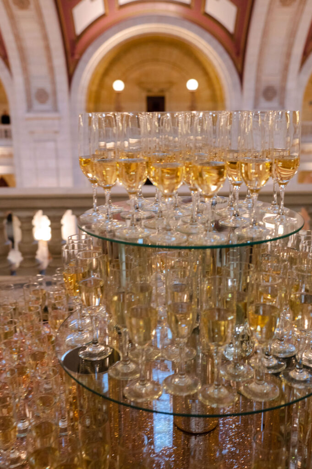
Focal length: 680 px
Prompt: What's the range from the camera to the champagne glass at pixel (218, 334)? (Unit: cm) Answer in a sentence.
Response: The camera is separated from the champagne glass at pixel (218, 334) by 106.7 centimeters.

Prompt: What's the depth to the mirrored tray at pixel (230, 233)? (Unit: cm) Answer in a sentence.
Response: The mirrored tray at pixel (230, 233) has a depth from the camera of 112.2 centimeters.

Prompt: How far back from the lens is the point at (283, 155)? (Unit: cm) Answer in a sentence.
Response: The estimated depth of the point at (283, 155) from the camera is 116.7 centimeters.

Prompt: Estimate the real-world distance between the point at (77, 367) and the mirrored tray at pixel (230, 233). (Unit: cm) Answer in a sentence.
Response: The mirrored tray at pixel (230, 233) lies at a distance from the point at (77, 367) of about 35.0 centimeters.

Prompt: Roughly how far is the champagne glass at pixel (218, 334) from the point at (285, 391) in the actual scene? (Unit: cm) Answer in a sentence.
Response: The estimated distance from the point at (285, 391) to the champagne glass at pixel (218, 334) is 16.0 centimeters.

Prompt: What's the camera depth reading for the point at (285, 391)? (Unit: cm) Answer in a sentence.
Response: The estimated depth of the point at (285, 391) from the camera is 111.4 centimeters.

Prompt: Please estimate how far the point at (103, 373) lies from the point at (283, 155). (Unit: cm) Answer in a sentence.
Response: Measured in 3D, the distance from the point at (103, 373) to the point at (283, 155) is 48.7 centimeters.

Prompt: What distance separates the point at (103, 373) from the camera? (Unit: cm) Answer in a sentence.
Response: The estimated depth of the point at (103, 373) from the camera is 116.5 centimeters.

